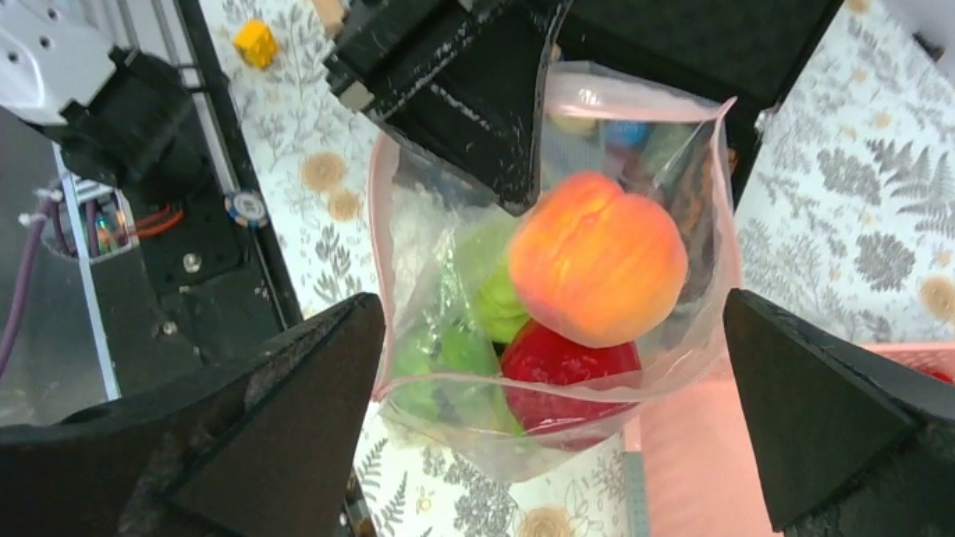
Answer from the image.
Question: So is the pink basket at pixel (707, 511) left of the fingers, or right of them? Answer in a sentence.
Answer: Horizontally, the pink basket at pixel (707, 511) is offset from the gripper to the right.

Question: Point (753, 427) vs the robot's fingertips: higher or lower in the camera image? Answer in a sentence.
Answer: In the camera image, point (753, 427) appears lower than the robot's fingertips.

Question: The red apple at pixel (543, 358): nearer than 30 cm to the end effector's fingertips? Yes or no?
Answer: yes

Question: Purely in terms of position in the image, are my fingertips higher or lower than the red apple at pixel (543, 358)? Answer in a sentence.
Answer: In the image, the fingertips appear higher than the red apple at pixel (543, 358).

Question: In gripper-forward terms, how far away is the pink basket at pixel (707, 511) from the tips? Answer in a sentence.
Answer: The axial distance from the jaws to the pink basket at pixel (707, 511) is 0.046 m.

